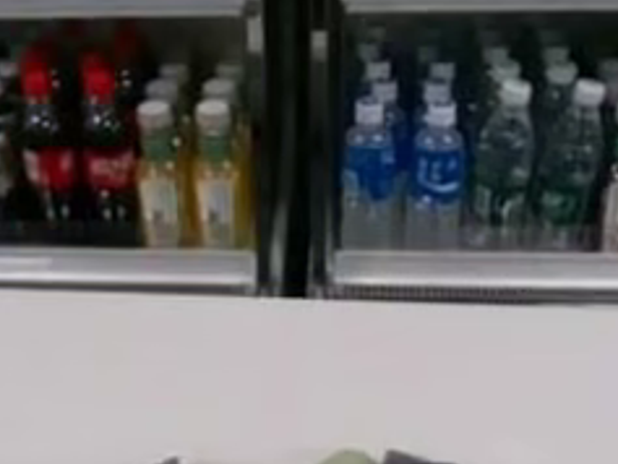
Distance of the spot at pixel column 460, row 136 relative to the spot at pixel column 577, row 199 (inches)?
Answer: My estimate is 6.4 inches.
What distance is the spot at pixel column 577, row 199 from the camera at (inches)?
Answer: Somewhere near 41.2 inches.
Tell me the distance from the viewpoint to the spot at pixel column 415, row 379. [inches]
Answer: I'd say 10.4 inches.
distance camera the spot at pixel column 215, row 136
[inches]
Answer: 40.6 inches, roughly.
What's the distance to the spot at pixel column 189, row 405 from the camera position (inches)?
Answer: Maybe 10.0 inches.
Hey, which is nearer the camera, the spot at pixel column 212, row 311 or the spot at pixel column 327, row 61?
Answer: I'd say the spot at pixel column 212, row 311.
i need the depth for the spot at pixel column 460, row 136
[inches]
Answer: Its depth is about 40.2 inches.
